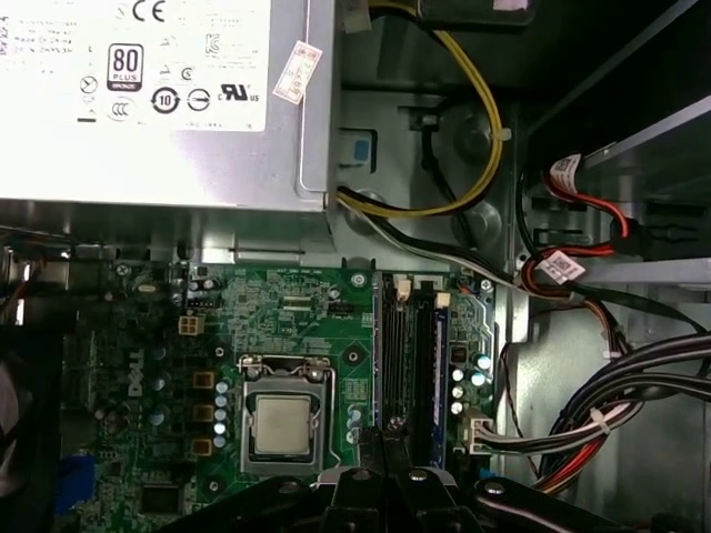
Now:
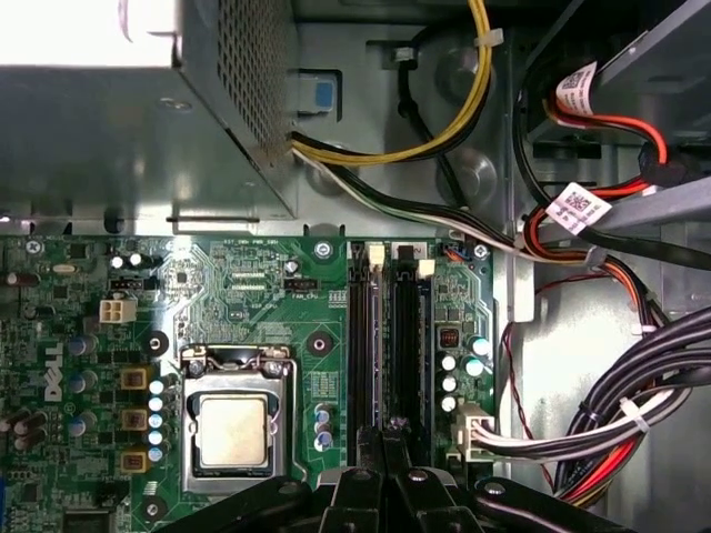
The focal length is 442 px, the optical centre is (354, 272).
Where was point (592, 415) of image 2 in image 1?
[569, 420]
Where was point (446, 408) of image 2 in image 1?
[454, 411]
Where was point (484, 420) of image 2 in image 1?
[485, 421]
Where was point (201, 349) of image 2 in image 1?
[258, 357]
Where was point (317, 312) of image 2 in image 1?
[352, 330]
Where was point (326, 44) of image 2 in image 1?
[364, 108]
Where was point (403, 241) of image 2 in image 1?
[423, 274]
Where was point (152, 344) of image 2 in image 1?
[217, 352]
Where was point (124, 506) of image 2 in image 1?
[191, 483]
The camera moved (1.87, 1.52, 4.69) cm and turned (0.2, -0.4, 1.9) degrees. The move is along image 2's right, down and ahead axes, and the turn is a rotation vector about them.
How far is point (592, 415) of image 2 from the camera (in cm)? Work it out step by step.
In image 1: (569, 420)
Lens distortion: small
With the camera's turn undone = (569, 420) rotated by (-0.2, 0.4, -1.9) degrees = (578, 415)
Disparity in x = 578 - 592 = -14 px
Pixels from centre = 578 - 354 = 224 px
Depth = (focal length * move right - pixels from centre * move ahead) / disparity = (442 * 1.87 - 224 * 4.69) / (-14) = (826.54 - 1050.56) / (-14) = -224.02 / (-14) = 16.0 cm
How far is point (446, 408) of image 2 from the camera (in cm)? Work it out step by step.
In image 1: (454, 411)
Lens distortion: small
With the camera's turn undone = (454, 411) rotated by (-0.2, 0.4, -1.9) degrees = (462, 409)
Disparity in x = 462 - 446 = 16 px
Pixels from centre = 462 - 354 = 108 px
Depth = (focal length * move right - pixels from centre * move ahead) / disparity = (442 * 1.87 - 108 * 4.69) / 16 = (826.54 - 506.52) / 16 = 320.02 / 16 = 20.0 cm
